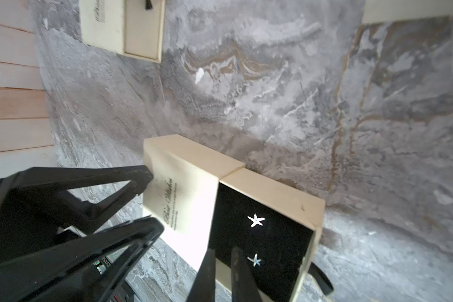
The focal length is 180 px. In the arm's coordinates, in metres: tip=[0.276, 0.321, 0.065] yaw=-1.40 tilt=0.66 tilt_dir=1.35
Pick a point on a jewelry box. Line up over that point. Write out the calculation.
Jewelry box: at (183, 193)
Where the gripper would land: (252, 231)
Gap right in the picture: about -0.050 m
Gap up in the picture: about 0.017 m
Picture right, in the arm's axes = (cos(yaw), sin(yaw)) = (cos(-1.40), sin(-1.40)) = (0.170, -0.985)
Picture up, in the arm's axes = (-sin(yaw), cos(yaw)) = (0.985, 0.170)
Move = gap right * picture right + gap up * picture up = -0.050 * (0.170, -0.985) + 0.017 * (0.985, 0.170) = (0.008, 0.052) m
New position = tip + move = (0.276, 0.321) + (0.008, 0.052) = (0.284, 0.373) m
Length of the move = sqrt(0.008^2 + 0.052^2) = 0.053 m
Lined up before the move (within 0.02 m)? 0.053 >= 0.02, so no
